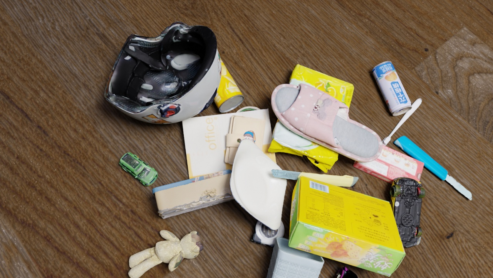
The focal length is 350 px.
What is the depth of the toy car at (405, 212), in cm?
79.6
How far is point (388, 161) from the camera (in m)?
0.83
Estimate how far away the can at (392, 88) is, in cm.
90.7
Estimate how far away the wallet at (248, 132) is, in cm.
81.1
